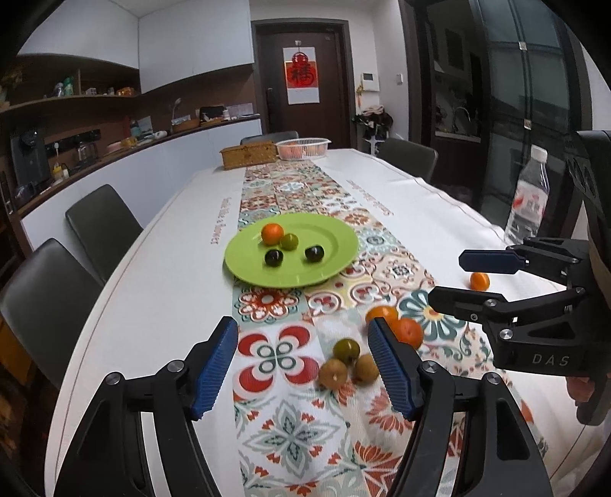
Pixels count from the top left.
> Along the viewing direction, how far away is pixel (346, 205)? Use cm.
About 53.4 centimeters from the camera.
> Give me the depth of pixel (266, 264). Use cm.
Around 36.2 centimeters.
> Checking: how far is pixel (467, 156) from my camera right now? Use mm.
Close to 1823 millimeters.
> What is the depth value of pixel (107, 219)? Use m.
It's about 0.767 meters away.
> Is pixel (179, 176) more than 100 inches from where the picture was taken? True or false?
False
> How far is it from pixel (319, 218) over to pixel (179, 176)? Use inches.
Around 72.4 inches.
